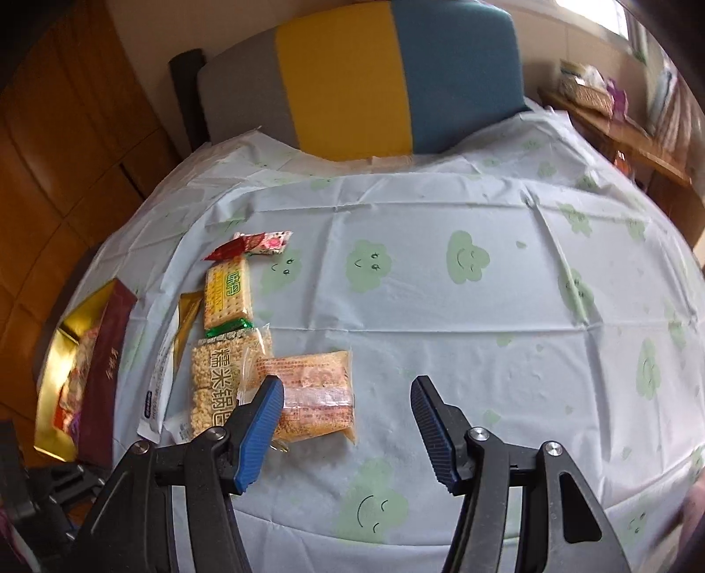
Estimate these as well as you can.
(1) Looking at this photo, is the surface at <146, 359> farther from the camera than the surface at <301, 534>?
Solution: Yes.
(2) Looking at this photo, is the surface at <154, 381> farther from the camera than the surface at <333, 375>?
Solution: Yes.
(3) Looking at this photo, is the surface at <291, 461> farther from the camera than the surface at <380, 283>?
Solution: No.
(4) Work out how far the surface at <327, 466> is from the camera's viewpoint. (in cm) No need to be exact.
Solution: Roughly 17 cm.
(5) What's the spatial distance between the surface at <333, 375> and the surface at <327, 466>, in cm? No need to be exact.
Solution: Roughly 7 cm.
